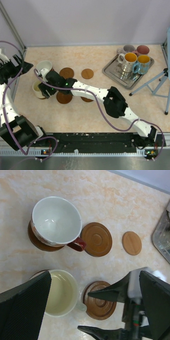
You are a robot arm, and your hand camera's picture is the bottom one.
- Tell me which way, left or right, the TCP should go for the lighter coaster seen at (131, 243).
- right
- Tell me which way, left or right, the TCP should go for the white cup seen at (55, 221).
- left
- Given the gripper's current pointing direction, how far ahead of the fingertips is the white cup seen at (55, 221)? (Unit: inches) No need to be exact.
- 10 in
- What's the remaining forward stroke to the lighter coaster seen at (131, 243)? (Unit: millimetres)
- 307 mm
